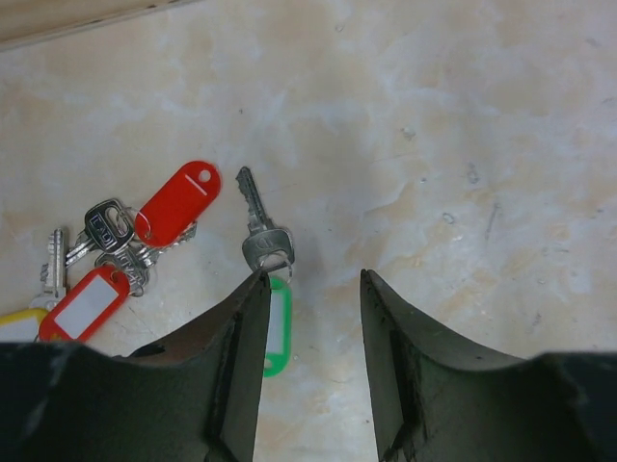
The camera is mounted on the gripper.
Q1. From the camera's perspective, does the hand sit right or left of the red tag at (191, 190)?
A1. right

Q2. Which direction, right or left, gets the silver key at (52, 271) over to the red tag?
A2. right

Q3. Picture-wise, is the red tag up or down from the silver key?
A3. up

